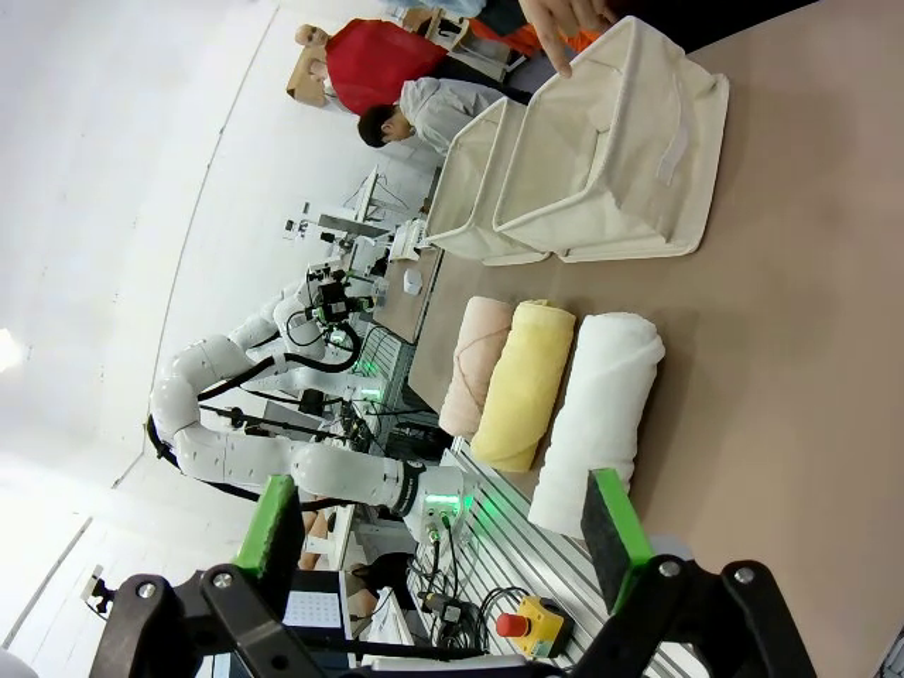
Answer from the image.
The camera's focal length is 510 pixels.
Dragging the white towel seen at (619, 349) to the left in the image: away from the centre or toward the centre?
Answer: Toward the centre.
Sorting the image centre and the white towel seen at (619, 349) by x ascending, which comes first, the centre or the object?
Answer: The centre.
